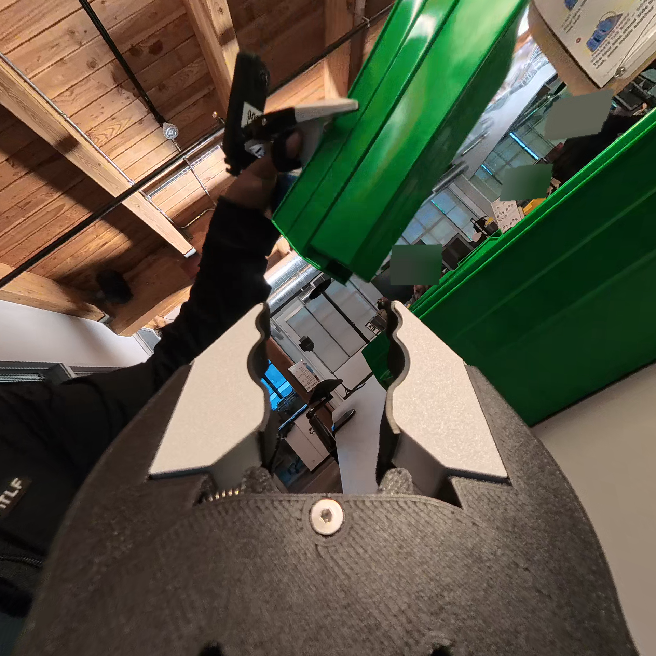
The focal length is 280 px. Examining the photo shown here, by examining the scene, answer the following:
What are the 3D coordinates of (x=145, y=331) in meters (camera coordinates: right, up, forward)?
(-2.557, -0.050, 3.861)

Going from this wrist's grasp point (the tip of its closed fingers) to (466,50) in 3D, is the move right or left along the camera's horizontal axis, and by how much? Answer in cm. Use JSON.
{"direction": "right", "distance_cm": 11.8}

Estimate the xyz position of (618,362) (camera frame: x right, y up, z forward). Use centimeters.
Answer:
(16.7, -2.0, 15.9)

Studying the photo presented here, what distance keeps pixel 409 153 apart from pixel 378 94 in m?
0.069

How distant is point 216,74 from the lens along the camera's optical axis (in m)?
2.215

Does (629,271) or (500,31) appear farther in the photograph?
(500,31)

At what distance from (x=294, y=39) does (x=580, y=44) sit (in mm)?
3122

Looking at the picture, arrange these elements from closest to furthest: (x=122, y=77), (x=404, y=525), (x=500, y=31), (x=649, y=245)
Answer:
(x=404, y=525)
(x=649, y=245)
(x=500, y=31)
(x=122, y=77)

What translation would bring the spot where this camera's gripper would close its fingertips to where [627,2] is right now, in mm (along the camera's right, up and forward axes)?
(419, 439, 231)

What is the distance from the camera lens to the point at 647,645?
0.077 metres

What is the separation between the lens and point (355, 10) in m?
2.296

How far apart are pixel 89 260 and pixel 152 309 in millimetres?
749

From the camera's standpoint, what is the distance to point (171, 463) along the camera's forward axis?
2.45 inches

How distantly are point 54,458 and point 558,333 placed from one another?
1.508ft

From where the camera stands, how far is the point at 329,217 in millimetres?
269

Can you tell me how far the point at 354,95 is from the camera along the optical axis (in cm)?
27.0

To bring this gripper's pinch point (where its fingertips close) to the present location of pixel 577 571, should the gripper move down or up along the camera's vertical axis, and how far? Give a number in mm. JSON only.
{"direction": "down", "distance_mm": 57}

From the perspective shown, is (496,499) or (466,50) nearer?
(496,499)

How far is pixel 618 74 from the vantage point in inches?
16.31

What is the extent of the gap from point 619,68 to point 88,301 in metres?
4.046

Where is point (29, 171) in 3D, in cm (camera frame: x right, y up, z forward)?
(-217.3, 113.8, 200.4)

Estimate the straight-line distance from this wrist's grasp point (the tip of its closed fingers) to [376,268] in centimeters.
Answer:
16.1

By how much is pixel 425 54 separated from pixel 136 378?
0.486m

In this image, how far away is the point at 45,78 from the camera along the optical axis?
1.710 m

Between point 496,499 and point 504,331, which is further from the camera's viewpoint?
point 504,331

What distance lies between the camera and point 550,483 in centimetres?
6.1

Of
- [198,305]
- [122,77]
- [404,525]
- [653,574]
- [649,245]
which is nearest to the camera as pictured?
[404,525]
